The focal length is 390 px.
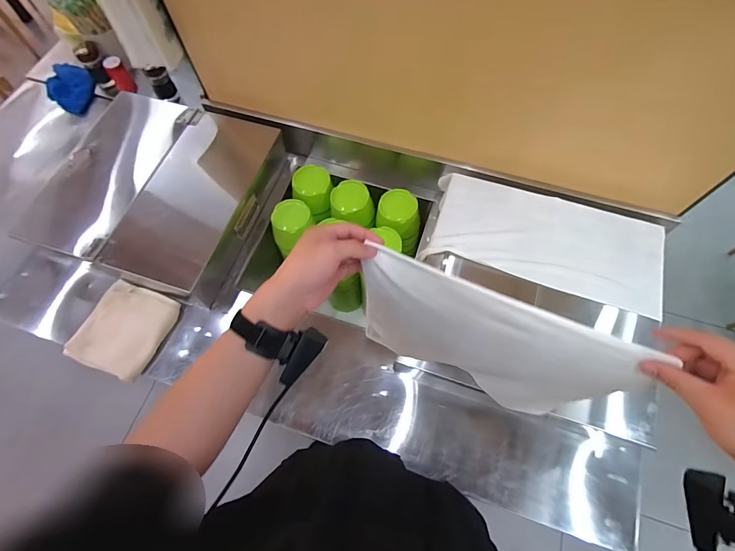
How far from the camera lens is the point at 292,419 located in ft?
2.50

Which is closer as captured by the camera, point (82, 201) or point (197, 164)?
point (197, 164)

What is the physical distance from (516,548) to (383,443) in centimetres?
110.4

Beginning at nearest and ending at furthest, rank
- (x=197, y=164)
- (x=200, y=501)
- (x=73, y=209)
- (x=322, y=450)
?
1. (x=200, y=501)
2. (x=322, y=450)
3. (x=197, y=164)
4. (x=73, y=209)

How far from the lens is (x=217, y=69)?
91.7cm

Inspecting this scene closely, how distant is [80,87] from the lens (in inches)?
43.18

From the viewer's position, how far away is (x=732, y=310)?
168.6 cm

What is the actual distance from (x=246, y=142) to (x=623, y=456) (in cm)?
108.7

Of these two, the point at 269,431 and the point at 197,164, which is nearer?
the point at 269,431

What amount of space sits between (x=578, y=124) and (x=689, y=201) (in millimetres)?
275

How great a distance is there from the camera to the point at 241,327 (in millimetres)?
427

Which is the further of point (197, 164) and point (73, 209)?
point (73, 209)

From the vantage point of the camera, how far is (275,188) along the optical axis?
3.255 ft

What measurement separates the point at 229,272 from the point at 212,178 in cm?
24.9

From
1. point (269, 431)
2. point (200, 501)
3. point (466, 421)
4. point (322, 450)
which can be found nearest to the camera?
point (200, 501)

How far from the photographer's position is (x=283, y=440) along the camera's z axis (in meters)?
0.71

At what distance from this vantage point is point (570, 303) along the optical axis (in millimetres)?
728

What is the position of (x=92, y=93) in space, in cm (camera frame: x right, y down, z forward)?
(-79.0, -52.5, 112.5)

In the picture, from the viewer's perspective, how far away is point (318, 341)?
46.1cm

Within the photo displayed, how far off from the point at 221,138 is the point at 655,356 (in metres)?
0.93

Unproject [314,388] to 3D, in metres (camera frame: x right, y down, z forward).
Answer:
(-0.104, 0.223, 0.773)

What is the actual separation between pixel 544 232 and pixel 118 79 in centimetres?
117.2

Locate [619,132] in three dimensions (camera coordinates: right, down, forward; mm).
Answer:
(477, -270, 741)
